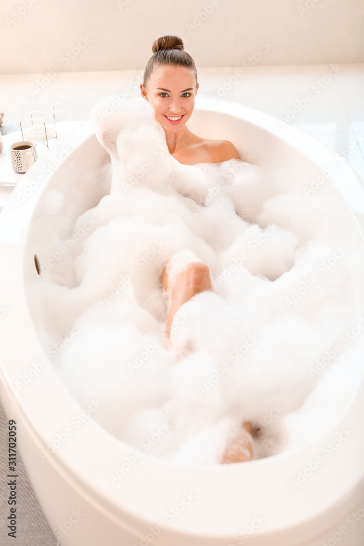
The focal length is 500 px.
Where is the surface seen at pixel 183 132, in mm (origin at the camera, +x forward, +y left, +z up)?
(1938, -4, 542)

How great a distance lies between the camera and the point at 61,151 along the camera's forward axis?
67.0 inches

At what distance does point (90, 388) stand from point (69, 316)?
0.30 m

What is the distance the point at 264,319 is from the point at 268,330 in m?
0.07

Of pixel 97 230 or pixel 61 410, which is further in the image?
pixel 97 230

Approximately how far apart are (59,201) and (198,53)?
2.58 m

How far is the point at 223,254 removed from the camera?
1.69 metres

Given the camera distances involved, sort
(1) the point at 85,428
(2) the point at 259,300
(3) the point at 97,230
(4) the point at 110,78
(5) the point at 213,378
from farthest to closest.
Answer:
1. (4) the point at 110,78
2. (3) the point at 97,230
3. (2) the point at 259,300
4. (5) the point at 213,378
5. (1) the point at 85,428

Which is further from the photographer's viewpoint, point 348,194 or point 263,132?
point 263,132

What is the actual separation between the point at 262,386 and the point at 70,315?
533 millimetres

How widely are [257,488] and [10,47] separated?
3.87 metres

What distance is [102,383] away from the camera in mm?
1070

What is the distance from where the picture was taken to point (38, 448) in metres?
0.86

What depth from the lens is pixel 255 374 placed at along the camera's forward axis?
1093mm

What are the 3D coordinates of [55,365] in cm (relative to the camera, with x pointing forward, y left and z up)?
(107, 27, -20)

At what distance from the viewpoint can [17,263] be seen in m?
1.20

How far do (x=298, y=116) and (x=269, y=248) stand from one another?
1819 millimetres

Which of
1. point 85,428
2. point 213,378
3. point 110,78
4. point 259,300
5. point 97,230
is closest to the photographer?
point 85,428

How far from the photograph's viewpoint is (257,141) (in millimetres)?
1933

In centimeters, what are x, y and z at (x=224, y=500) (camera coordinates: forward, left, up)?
(75, -6, -34)

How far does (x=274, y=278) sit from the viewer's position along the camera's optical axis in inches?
63.7

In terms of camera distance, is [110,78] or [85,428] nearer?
[85,428]

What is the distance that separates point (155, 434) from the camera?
996mm
